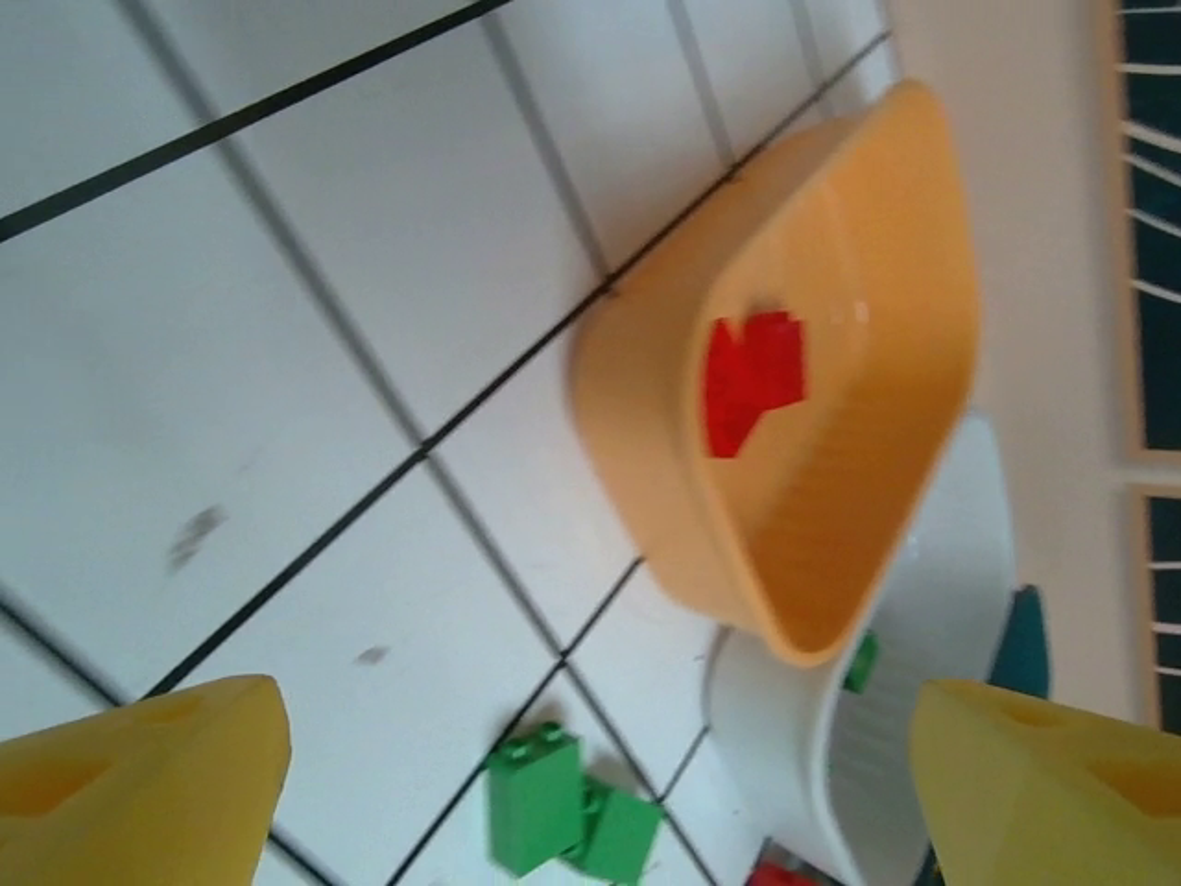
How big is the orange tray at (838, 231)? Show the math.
Actual size ≈ 23.3 cm
Edge pixels: (665, 589), (909, 83)
Apparent size = sqrt((909 - 665)^2 + (589 - 83)^2) = 562 px
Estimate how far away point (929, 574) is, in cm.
47.5
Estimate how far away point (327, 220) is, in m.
0.197
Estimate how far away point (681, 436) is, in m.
0.213
